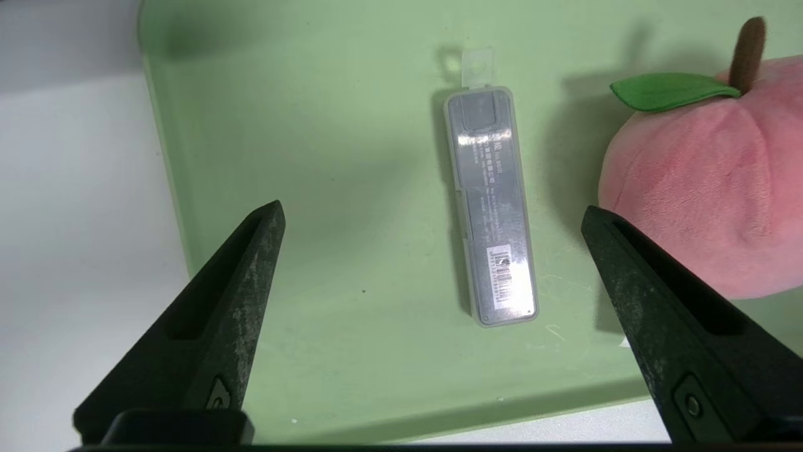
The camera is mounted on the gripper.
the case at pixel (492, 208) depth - 21.2 cm
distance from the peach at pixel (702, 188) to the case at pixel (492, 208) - 9.0 cm
